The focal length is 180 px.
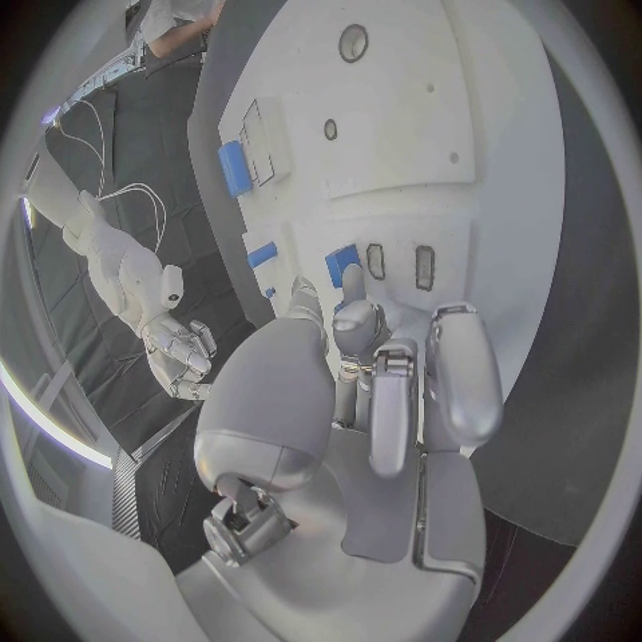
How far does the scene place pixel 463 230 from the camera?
0.072 metres

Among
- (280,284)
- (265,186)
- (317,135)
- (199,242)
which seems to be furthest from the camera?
(199,242)

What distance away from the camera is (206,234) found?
924 mm

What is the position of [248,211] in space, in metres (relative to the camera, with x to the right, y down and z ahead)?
(-0.125, -0.147, 0.261)

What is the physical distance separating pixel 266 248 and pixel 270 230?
0.80 inches

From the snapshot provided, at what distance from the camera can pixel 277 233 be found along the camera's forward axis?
0.204m

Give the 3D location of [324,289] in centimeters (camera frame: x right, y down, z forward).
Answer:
(0.0, -3.1, 20.4)

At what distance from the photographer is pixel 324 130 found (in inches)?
3.99

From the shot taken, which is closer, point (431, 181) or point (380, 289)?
point (431, 181)

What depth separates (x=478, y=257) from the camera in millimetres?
76

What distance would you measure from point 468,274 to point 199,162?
0.619 meters

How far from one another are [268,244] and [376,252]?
0.149 m

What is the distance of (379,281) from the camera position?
133mm

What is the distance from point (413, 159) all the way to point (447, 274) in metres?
0.055

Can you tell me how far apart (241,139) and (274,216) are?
0.098 m

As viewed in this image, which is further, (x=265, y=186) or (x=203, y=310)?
(x=203, y=310)

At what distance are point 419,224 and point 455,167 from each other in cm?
3.3

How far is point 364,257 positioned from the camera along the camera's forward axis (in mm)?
133

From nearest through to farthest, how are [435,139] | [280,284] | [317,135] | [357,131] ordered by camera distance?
[435,139] → [357,131] → [317,135] → [280,284]

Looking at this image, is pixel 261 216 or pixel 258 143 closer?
pixel 258 143

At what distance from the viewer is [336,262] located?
0.397ft

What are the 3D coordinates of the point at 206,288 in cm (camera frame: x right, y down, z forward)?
(-77.2, -18.6, 103.5)

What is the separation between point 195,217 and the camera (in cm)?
83.1
